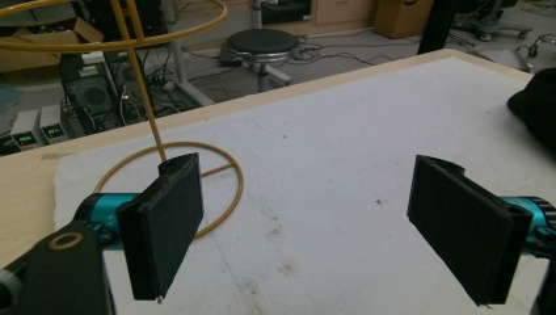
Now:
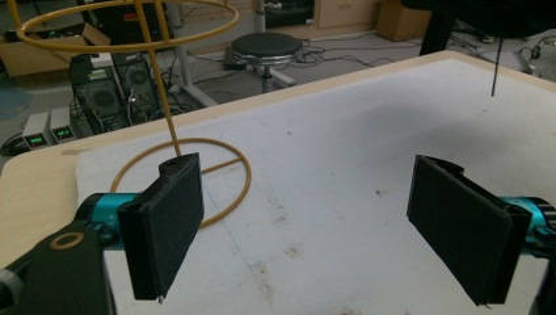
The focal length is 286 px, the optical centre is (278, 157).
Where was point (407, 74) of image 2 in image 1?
[407, 73]
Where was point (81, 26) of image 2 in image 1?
[73, 21]
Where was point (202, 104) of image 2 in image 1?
[197, 102]
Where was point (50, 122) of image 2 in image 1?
[40, 120]
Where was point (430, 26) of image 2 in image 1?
[429, 24]
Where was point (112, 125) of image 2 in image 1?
[104, 123]
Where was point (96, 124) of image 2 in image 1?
[87, 122]
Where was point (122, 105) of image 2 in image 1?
[115, 103]
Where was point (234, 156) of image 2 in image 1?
[225, 162]
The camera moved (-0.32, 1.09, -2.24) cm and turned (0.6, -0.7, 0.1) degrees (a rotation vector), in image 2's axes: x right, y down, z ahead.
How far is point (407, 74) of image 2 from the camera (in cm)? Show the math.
Match in image 1: (407, 73)
Lens distortion: small
With the camera's turn undone = (407, 73) rotated by (-0.6, 0.7, -0.1) degrees = (411, 76)
Disparity in x = 411 − 407 = 4 px, too small to triangulate
Estimated depth ≈ 60.9 cm
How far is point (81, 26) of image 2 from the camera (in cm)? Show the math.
Match in image 1: (73, 21)
Lens distortion: small
With the camera's turn undone = (73, 21) rotated by (-0.6, 0.7, -0.1) degrees = (79, 26)
Disparity in x = 79 − 81 = -2 px, too small to triangulate
Estimated depth ≈ 218.7 cm
